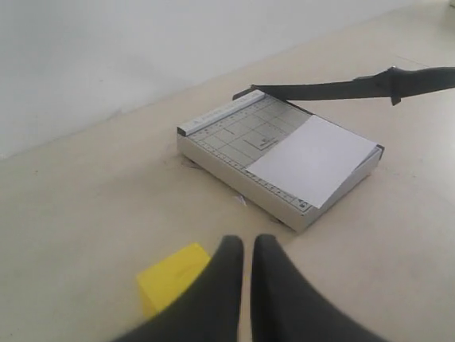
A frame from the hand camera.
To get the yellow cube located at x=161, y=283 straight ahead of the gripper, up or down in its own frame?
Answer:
Shift down.
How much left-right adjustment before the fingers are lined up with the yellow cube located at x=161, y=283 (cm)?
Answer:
I'd say 7.9 cm to the left.
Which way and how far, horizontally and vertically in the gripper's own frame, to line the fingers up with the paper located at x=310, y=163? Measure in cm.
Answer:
Shift 7.1 cm to the right and 8.9 cm down.
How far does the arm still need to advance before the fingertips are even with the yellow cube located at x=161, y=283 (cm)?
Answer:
I'd say 17.8 cm.
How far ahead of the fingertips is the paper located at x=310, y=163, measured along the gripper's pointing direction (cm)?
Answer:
36.4 cm.
